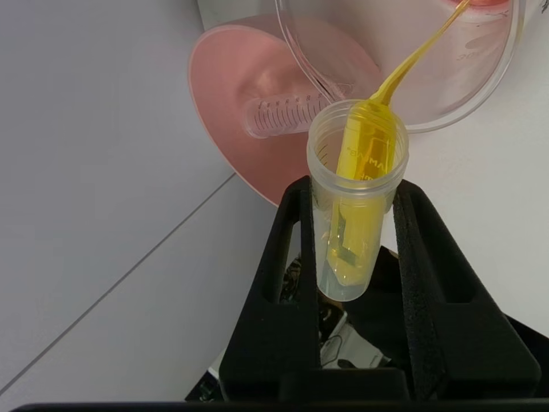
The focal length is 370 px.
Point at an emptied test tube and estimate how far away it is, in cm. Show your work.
Location: (278, 115)
Edges: (282, 94), (288, 133)
Apparent span = √((288 − 282)² + (133 − 94)²) = 39 px
True span ≈ 2.8 cm
Depth = focal length × true span ÷ apparent span = 370 × 2.8 ÷ 39 = 26.6 cm
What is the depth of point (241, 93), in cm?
28.7
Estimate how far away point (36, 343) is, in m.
0.319
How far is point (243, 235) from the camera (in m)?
0.566
